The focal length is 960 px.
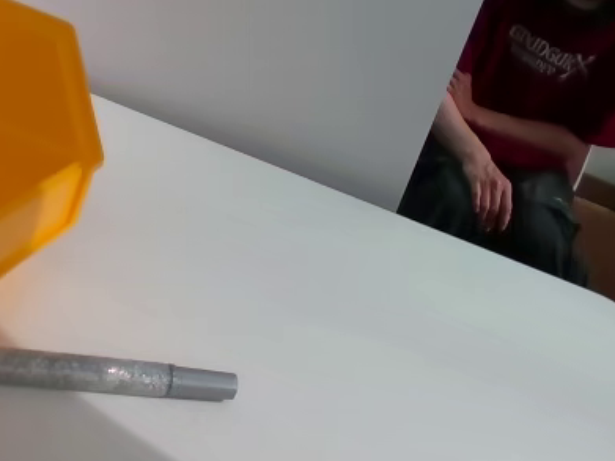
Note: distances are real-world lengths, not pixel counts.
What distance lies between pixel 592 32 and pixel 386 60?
3.646 feet

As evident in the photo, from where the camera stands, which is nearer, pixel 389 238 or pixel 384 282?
pixel 384 282

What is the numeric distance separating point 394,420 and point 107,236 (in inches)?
7.81

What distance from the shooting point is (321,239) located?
26.50 inches

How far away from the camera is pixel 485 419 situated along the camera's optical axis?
51.8 centimetres

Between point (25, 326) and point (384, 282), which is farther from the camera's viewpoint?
point (384, 282)

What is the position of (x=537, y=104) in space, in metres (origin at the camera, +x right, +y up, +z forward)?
(0.449, 0.247, 1.875)

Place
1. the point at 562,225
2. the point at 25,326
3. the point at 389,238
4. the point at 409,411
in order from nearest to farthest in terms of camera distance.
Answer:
the point at 25,326, the point at 409,411, the point at 389,238, the point at 562,225

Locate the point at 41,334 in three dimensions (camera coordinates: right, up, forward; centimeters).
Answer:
(-12.1, -4.7, 44.1)

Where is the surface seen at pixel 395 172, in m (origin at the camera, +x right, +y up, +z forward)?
(0.075, 0.050, 0.816)

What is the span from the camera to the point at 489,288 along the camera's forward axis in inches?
27.64

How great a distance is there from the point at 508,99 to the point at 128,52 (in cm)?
122.7

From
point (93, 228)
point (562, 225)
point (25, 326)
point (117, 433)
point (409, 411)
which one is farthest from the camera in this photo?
point (562, 225)

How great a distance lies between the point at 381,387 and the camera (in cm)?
50.9

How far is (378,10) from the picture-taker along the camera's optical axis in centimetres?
77.0

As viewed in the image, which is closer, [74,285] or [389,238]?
[74,285]

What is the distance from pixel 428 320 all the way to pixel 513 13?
4.416 feet

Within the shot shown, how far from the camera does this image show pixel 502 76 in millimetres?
1891

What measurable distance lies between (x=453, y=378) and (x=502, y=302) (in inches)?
5.84

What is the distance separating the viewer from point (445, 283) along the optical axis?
68.0 cm

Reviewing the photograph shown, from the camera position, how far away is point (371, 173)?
818 millimetres

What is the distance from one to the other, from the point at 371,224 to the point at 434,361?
0.201 m

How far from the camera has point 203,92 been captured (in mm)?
810
